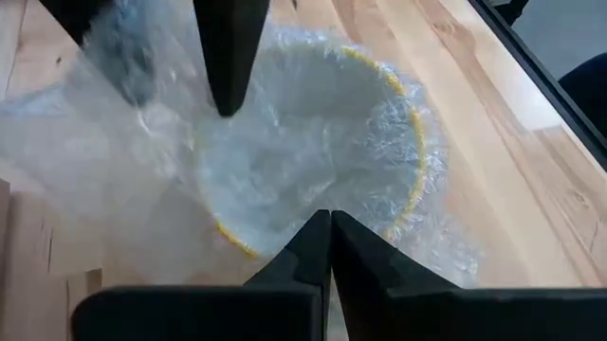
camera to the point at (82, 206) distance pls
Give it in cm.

Relative to the camera, the point at (82, 206) sits at a depth of 21.5cm.

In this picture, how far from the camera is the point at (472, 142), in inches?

In this image, the depth of the point at (472, 142) is roughly 9.4in.

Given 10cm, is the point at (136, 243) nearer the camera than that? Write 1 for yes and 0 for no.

0

